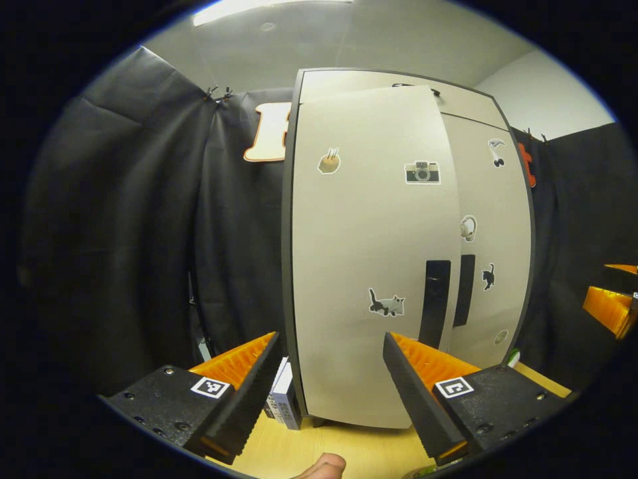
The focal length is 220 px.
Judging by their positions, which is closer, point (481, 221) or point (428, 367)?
point (428, 367)

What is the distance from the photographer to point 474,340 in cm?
28.0

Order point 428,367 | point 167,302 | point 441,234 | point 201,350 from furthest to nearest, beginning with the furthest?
point 201,350 > point 167,302 > point 441,234 > point 428,367

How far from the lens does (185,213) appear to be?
0.587 m

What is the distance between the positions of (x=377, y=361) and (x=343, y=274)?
0.178 m

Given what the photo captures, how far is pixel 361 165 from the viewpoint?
29.0 cm

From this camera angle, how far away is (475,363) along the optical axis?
0.908 ft

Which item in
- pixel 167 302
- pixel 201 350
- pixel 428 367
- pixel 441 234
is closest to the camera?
pixel 428 367

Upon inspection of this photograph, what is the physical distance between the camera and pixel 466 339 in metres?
0.283

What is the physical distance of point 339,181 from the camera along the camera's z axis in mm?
297

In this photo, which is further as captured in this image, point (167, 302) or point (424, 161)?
point (167, 302)

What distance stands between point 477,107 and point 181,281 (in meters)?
0.983

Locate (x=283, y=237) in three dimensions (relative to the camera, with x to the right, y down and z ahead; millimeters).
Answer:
(-55, -3, 323)

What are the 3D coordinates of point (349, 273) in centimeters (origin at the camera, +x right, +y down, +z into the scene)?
(4.3, 5.5, 29.3)

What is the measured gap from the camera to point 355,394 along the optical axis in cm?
29.0

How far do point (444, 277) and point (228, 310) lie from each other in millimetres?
676

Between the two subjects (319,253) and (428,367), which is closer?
(428,367)

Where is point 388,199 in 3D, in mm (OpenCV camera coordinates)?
(96, -63, 279)

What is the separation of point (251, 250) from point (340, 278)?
459 millimetres

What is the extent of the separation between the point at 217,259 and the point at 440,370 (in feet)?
2.326

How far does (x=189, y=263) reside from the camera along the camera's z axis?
0.624 metres

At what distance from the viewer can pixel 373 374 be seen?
283mm

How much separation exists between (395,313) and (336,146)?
29.6 cm
